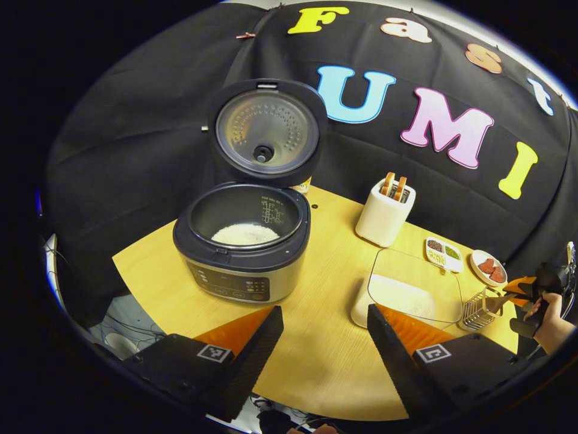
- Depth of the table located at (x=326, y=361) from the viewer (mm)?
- 225 mm.
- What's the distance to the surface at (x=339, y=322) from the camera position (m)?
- 0.297 m.
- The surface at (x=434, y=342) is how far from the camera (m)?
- 0.059 m.
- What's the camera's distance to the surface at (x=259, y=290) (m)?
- 0.259 m.
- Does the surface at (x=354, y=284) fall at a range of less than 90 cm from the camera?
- Yes.
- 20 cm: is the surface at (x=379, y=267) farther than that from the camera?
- Yes.
